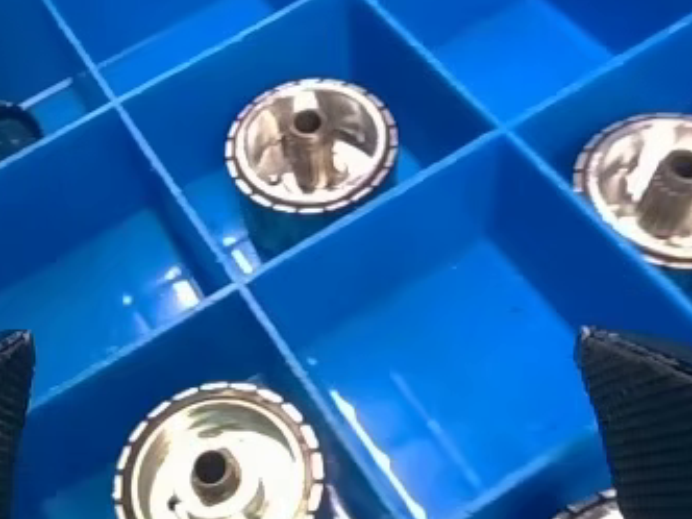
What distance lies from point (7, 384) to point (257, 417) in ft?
0.200

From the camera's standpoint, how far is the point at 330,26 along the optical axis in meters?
0.192

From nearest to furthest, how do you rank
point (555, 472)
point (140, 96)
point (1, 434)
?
point (1, 434), point (555, 472), point (140, 96)

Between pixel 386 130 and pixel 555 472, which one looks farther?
pixel 386 130

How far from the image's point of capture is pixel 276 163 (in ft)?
0.592

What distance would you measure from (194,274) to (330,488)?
0.061 m

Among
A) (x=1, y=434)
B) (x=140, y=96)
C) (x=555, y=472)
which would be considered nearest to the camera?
(x=1, y=434)

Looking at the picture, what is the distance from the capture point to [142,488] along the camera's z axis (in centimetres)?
13.8

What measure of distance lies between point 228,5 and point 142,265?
8.3cm

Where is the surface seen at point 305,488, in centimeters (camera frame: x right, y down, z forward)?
(-0.7, 3.8, 13.8)

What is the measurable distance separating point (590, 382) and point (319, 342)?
0.082 metres

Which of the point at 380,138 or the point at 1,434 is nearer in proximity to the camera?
the point at 1,434

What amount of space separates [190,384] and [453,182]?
0.215 feet

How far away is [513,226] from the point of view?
18.1 centimetres

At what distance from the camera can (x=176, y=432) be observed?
0.143 metres

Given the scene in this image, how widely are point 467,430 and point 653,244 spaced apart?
5.1cm

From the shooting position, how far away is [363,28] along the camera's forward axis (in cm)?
19.1

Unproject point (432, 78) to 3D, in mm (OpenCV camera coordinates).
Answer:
(18, -39, 181)

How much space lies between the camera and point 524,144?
6.58 inches

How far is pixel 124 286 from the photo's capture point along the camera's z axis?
0.611 feet

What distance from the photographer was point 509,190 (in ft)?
0.575

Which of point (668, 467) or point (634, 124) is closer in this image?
point (668, 467)

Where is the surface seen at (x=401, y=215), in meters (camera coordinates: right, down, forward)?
(0.010, -0.009, 0.166)
